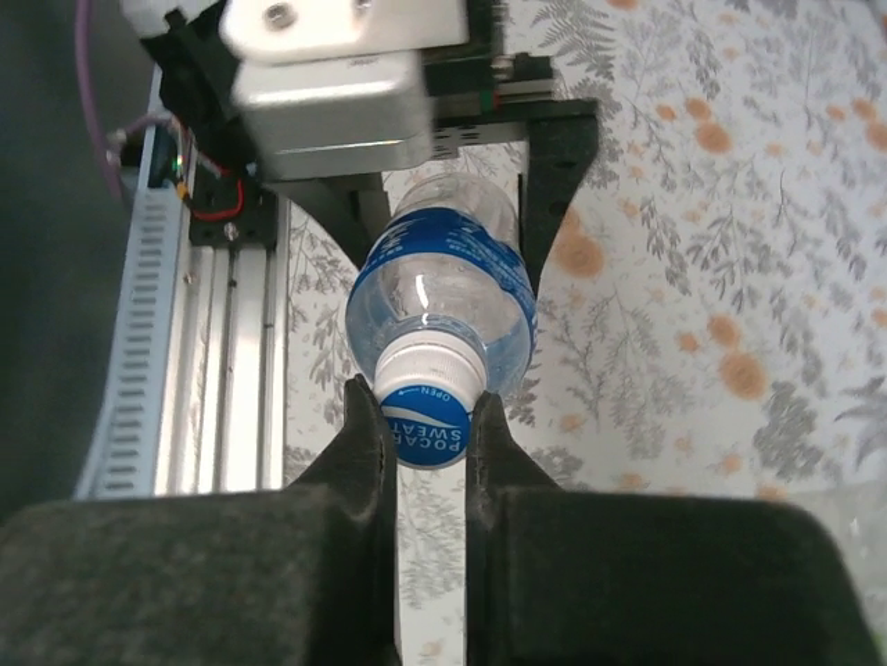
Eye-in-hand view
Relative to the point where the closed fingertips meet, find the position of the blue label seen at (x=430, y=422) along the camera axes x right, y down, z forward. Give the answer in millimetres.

[-2, 0, -34]

